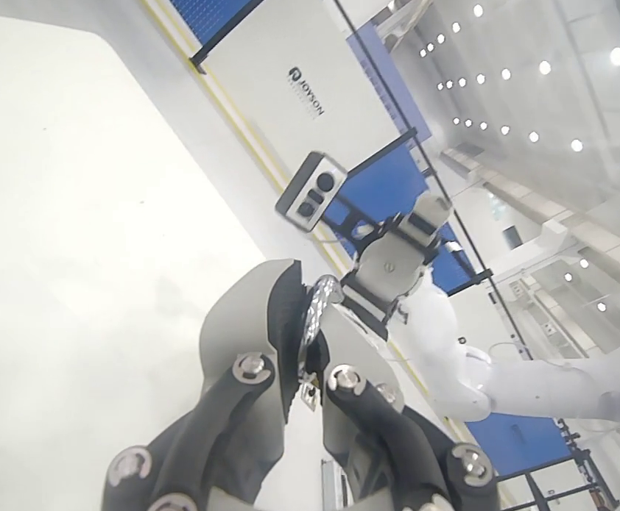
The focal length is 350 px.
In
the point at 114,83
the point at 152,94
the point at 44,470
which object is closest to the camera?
the point at 44,470

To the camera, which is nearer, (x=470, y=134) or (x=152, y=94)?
(x=152, y=94)

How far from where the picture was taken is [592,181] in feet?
21.954

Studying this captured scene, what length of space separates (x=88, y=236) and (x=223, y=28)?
9.951 ft

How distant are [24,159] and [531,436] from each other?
531.3 cm

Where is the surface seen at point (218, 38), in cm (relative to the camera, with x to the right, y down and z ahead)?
(-71.5, -168.8, 286.8)

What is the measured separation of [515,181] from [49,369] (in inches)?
377.56

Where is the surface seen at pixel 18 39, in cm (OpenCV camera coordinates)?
(-34.9, -26.0, 42.0)

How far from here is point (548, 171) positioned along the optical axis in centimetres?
762.2

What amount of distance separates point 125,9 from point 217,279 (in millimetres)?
2697

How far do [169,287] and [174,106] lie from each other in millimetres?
2195

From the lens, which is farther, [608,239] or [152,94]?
[608,239]

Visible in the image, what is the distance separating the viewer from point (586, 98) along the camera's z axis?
5.899 m

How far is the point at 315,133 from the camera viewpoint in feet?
10.019

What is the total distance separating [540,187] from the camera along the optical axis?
803.2 cm

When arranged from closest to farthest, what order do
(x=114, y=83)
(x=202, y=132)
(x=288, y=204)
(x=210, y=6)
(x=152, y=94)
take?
(x=288, y=204) < (x=114, y=83) < (x=152, y=94) < (x=202, y=132) < (x=210, y=6)

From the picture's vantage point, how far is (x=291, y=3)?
105.38 inches

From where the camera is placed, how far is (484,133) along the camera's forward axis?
8.932m

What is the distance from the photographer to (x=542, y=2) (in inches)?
226.57

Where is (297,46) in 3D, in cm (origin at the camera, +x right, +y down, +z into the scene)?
(-9.8, -157.6, 279.2)

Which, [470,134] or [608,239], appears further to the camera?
[470,134]

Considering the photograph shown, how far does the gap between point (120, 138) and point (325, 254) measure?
3.005 m

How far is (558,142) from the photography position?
274.75 inches
